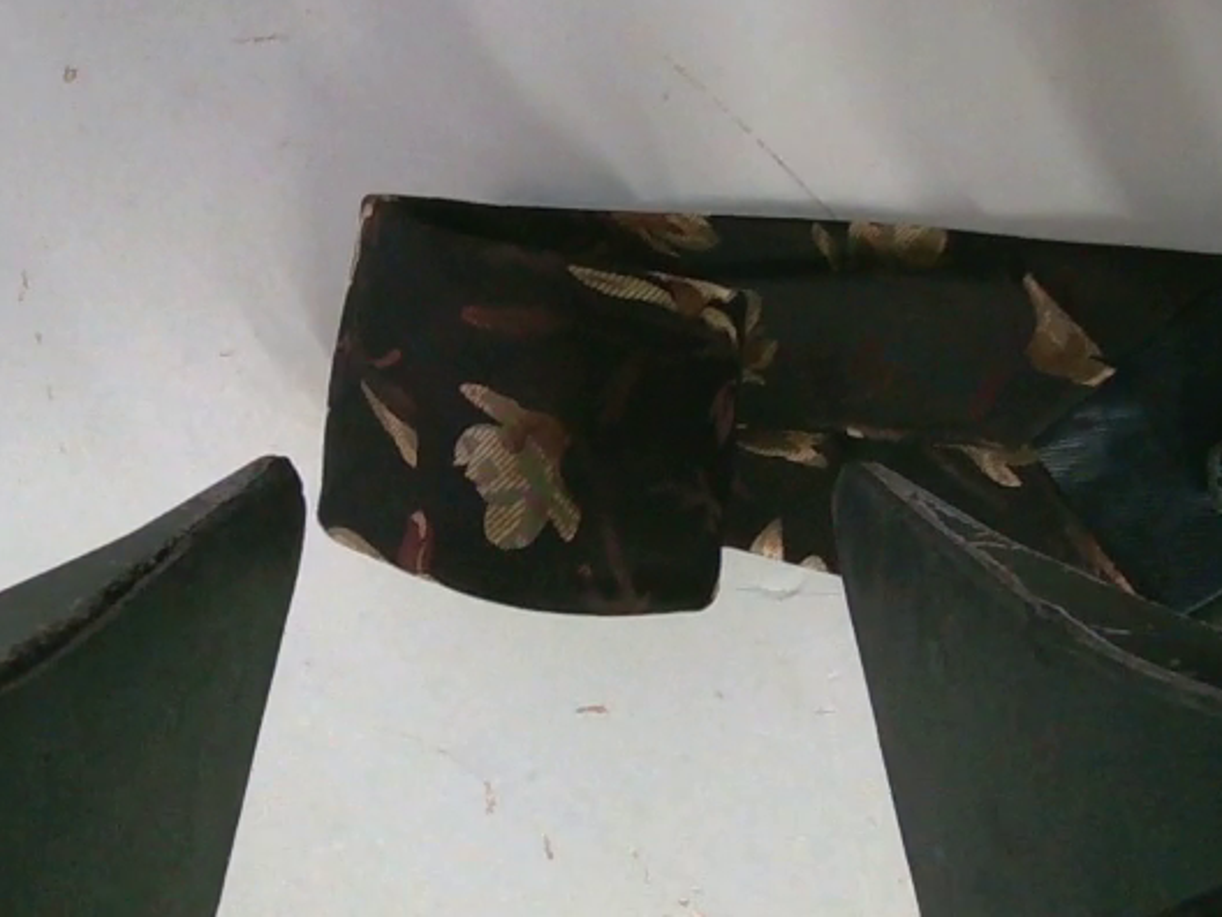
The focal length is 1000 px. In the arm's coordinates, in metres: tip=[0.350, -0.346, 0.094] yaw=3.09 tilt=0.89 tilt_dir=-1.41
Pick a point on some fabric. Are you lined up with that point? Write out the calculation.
Fabric: at (621, 373)
Where the gripper would land if lowered vertically: (578, 472)
Gap right in the picture: about 0.007 m
Gap up in the picture: about 0.015 m
Picture right, in the arm's axes = (cos(yaw), sin(yaw)) = (cos(3.09), sin(3.09)) = (-0.999, 0.052)
Picture up, in the arm's axes = (-sin(yaw), cos(yaw)) = (-0.052, -0.999)
Move = gap right * picture right + gap up * picture up = 0.007 * (-0.999, 0.052) + 0.015 * (-0.052, -0.999) = (-0.008, -0.015) m
Target = tip + move = (0.350, -0.346) + (-0.008, -0.015) = (0.342, -0.361) m
Distance to move = sqrt((-0.008)^2 + (-0.015)^2) = 0.017 m
Lined up (within 0.02 m)? 0.017 < 0.02, so yes
